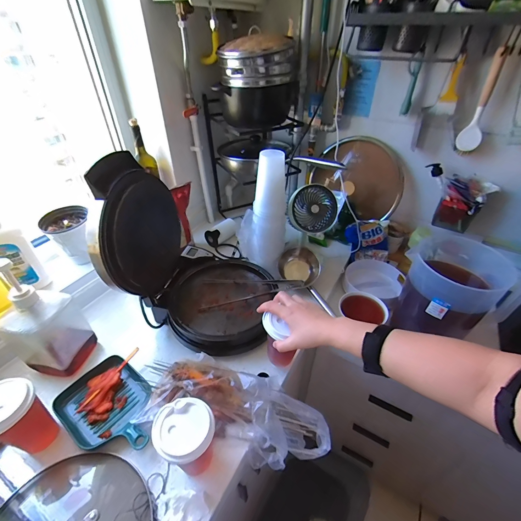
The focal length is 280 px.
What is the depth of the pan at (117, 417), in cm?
56.1
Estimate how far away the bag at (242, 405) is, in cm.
56.7
